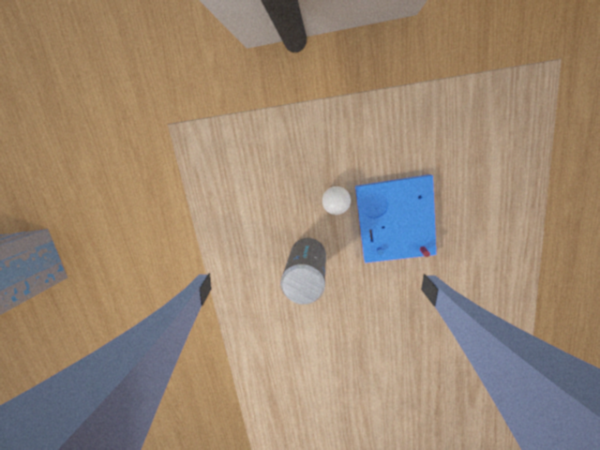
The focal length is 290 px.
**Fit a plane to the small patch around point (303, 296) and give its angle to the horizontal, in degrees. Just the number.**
0

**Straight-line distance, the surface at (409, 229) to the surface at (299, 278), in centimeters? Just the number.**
21.0

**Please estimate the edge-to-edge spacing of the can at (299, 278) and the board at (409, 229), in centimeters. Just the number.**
6.6

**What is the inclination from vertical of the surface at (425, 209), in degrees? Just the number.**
90

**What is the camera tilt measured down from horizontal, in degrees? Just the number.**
72

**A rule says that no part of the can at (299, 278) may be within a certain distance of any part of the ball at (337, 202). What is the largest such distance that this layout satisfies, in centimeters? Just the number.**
6.1

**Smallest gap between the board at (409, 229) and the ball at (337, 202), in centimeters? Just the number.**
1.2

